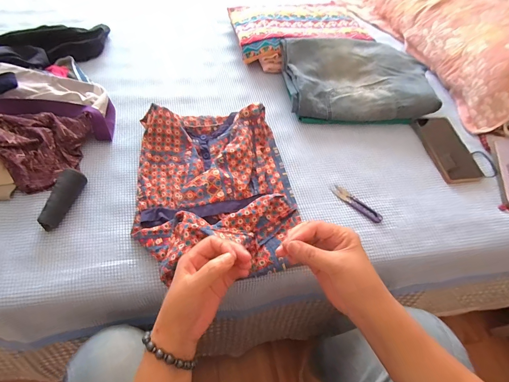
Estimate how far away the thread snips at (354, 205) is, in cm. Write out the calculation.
Opposite edges: (332, 186), (380, 222)
Physical span ≈ 11.5 cm
Span in the image = √((380 - 332)² + (222 - 186)²) = 60 px
Focal length ≈ 290 px
Distance from the camera = focal length × physical span / span in the image = 290 × 11.5 / 60 = 55.6 cm
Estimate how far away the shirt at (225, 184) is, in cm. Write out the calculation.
Opposite edges: (168, 109), (168, 286)
Physical span ≈ 31.5 cm
Span in the image = 286 - 109 = 177 px
Distance from the camera = focal length × physical span / span in the image = 290 × 31.5 / 177 = 51.6 cm
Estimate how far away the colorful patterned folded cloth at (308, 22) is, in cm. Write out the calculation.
Opposite edges: (237, 39), (352, 16)
Physical span ≈ 31.5 cm
Span in the image = √((352 - 237)² + (39 - 16)²) = 117 px
Distance from the camera = focal length × physical span / span in the image = 290 × 31.5 / 117 = 78.1 cm
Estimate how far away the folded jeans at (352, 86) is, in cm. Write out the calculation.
Opposite edges: (284, 80), (428, 80)
Physical span ≈ 33.6 cm
Span in the image = 428 - 284 = 144 px
Distance from the camera = focal length × physical span / span in the image = 290 × 33.6 / 144 = 67.7 cm
